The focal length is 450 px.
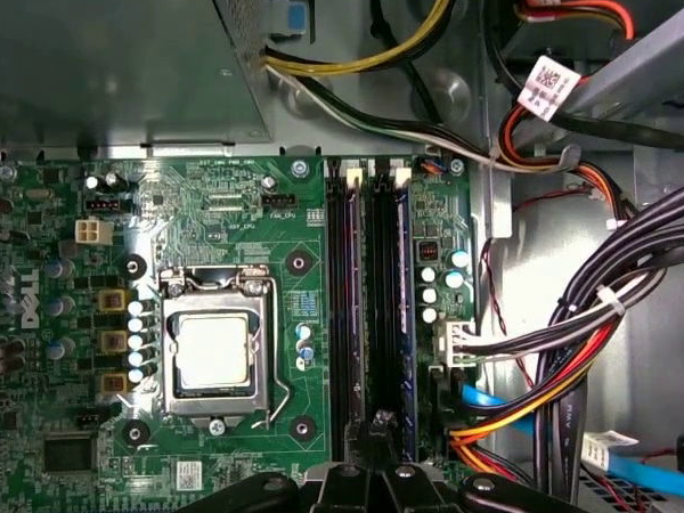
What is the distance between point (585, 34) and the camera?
0.20 metres

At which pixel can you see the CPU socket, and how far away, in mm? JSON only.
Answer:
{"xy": [214, 353], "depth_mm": 198}

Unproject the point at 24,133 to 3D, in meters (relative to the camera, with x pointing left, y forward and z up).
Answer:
(0.137, 0.193, 0.053)

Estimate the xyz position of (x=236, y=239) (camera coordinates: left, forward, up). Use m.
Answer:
(0.048, 0.206, 0.007)

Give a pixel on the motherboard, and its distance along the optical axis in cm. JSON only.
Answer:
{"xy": [309, 206], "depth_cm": 20.8}

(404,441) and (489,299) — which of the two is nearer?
(404,441)

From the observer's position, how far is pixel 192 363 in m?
0.20

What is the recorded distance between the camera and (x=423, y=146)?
0.699ft

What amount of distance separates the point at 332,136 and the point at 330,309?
3.28 inches

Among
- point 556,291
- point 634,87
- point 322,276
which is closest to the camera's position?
point 634,87

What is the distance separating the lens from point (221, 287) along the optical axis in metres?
0.20

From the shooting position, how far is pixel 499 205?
0.22 metres

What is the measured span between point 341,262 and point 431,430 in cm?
8.4

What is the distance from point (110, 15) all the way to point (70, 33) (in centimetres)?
1.6

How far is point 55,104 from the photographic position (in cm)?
16.4

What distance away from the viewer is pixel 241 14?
0.459ft

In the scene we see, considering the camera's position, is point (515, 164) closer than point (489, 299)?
Yes

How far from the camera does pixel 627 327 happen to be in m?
0.23

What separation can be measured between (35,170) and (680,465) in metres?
0.32
